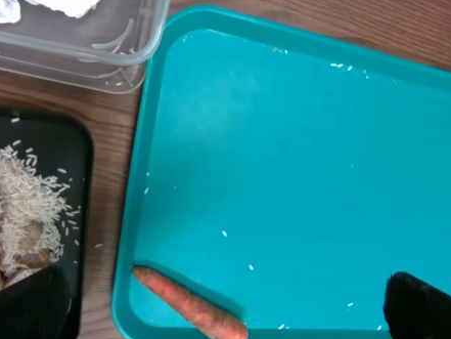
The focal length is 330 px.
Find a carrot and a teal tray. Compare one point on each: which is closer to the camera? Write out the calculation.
Carrot: at (219, 325), depth ≈ 29.7 cm
Teal tray: at (325, 156), depth ≈ 32.7 cm
Comparison: 29.7 < 32.7
Answer: carrot
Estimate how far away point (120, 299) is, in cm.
28.8
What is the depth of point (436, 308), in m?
0.074
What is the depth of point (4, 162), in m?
0.253
